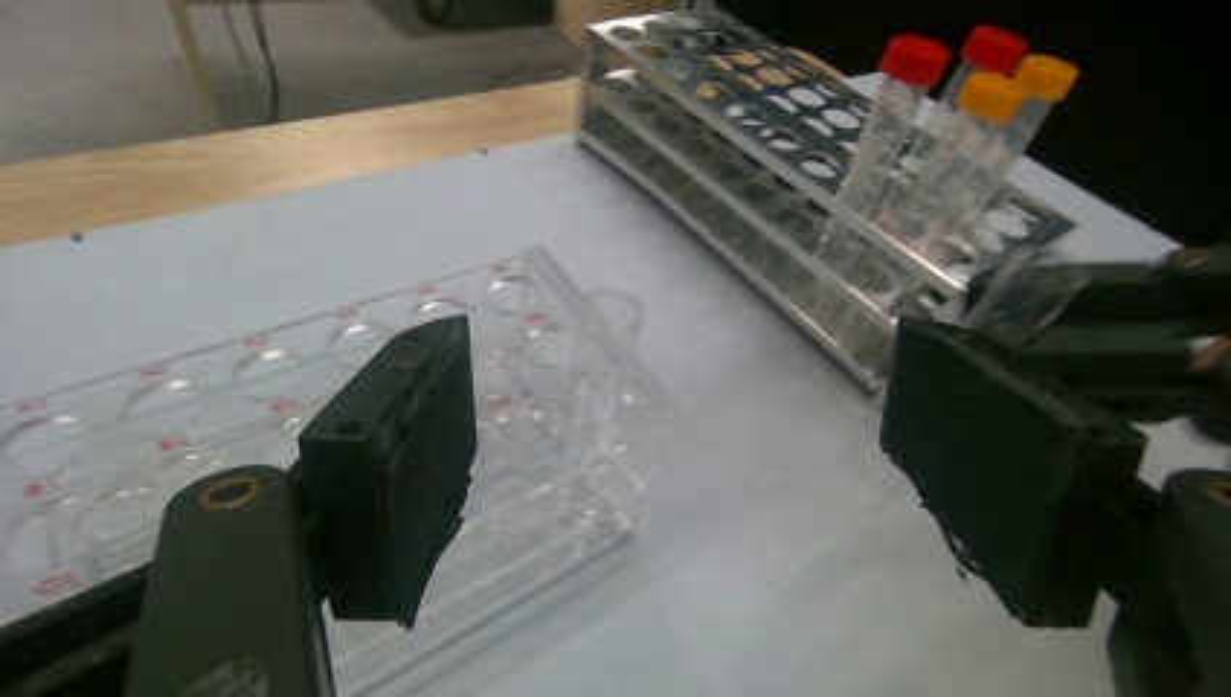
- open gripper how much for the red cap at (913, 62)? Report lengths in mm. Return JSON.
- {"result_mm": 21}
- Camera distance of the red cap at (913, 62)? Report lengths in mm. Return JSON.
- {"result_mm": 225}
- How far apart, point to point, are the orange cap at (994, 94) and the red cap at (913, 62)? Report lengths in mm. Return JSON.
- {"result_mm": 35}
